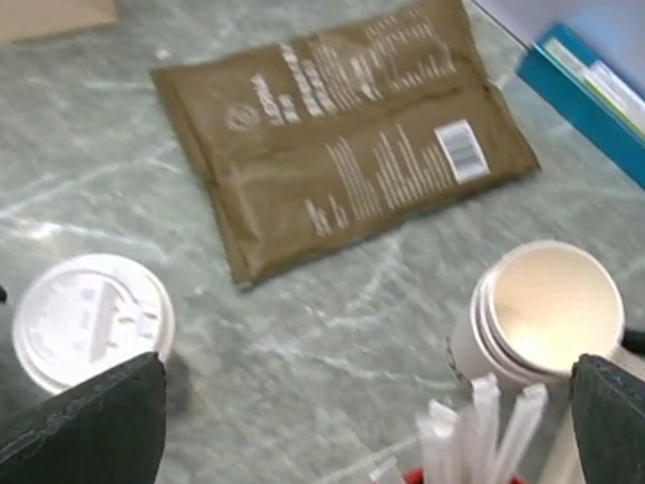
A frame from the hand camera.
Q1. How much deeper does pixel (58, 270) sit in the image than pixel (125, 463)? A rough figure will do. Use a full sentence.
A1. The distance from the camera to pixel (58, 270) exceeds that to pixel (125, 463) by 0.30 m.

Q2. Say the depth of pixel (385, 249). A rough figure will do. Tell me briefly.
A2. By my estimate, pixel (385, 249) is 0.59 m from the camera.

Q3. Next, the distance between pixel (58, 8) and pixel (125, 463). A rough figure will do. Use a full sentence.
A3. Pixel (125, 463) lies at a distance from pixel (58, 8) of about 0.56 m.

